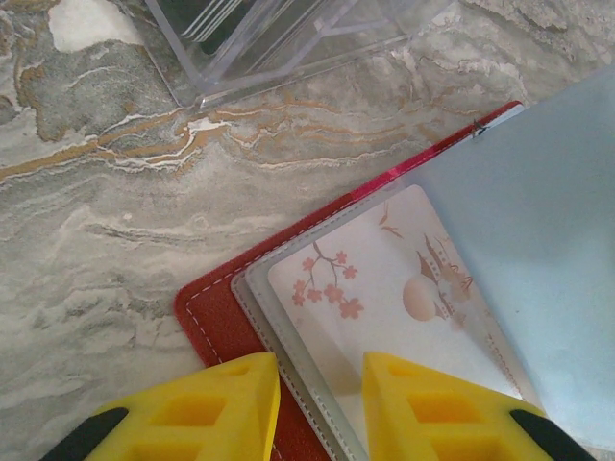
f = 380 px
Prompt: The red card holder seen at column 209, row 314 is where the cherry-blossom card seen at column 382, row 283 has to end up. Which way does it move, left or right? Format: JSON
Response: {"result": "left"}

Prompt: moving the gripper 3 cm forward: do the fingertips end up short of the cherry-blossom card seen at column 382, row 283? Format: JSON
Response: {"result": false}

